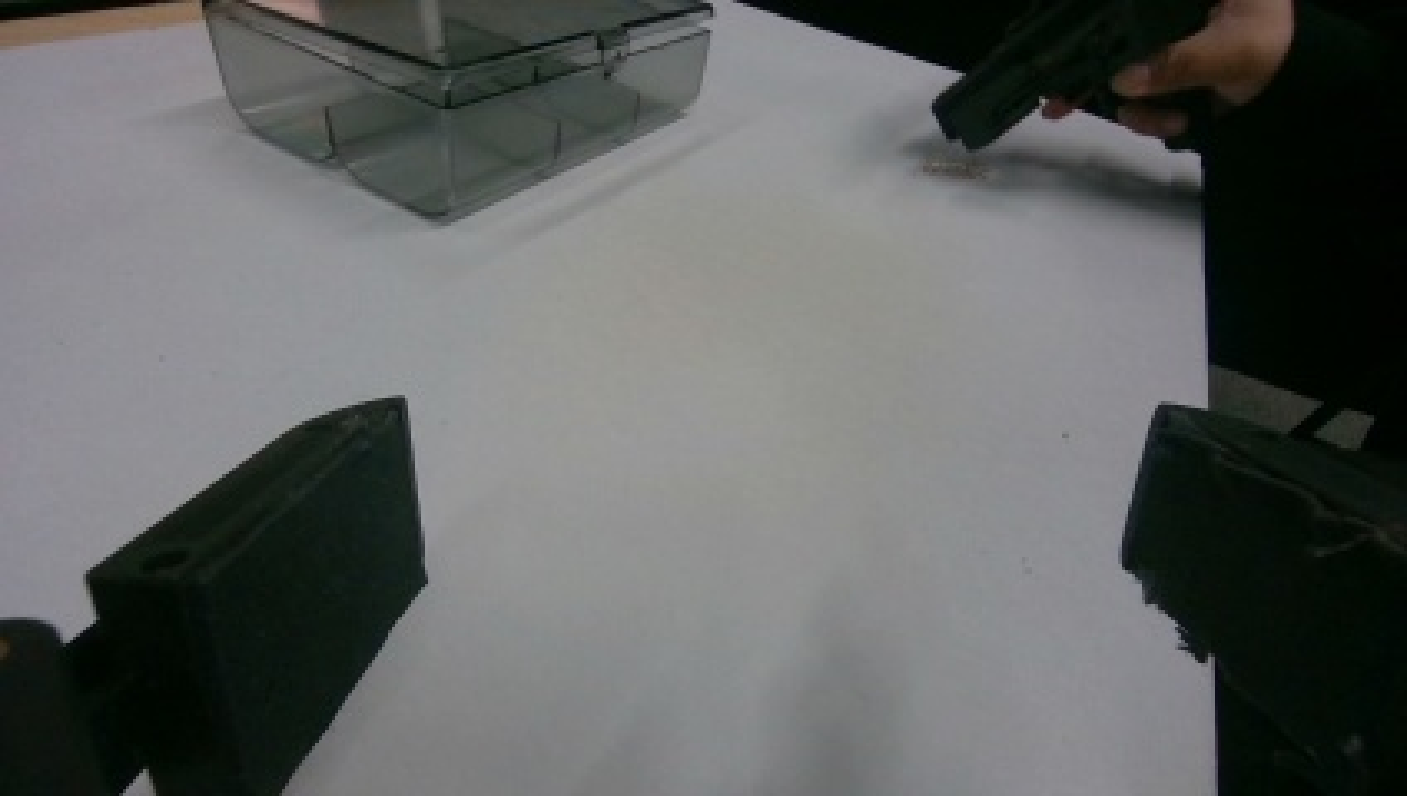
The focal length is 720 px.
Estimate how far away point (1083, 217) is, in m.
0.376
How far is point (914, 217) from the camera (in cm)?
34.2
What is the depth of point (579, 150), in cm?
32.2
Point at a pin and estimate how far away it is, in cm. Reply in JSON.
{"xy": [950, 164], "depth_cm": 40.1}
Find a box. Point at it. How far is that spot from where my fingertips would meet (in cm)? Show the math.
Where the fingertips would meet: at (764, 446), depth: about 11.4 cm
Box: at (456, 84), depth: about 24.3 cm
Forward = object depth - fingertip depth = 24.3 - 11.4 = 12.9 cm
Right of the fingertips: about -9.3 cm
Down from the fingertips: about -11.4 cm
Distance = sqrt(forward^2 + right^2 + down^2) = sqrt(12.9^2 + (-9.3)^2 + (-11.4)^2) = 19.6 cm
